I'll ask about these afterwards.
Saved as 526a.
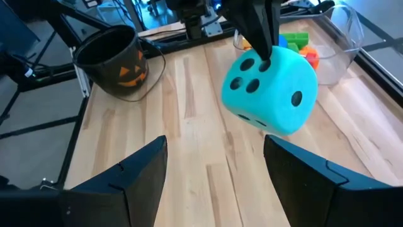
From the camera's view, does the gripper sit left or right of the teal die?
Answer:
left
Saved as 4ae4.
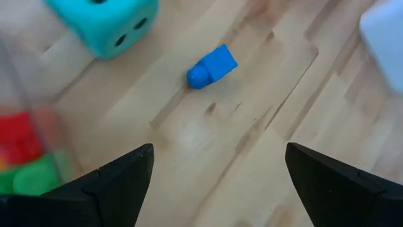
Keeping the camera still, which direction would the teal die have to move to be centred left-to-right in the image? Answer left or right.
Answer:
right
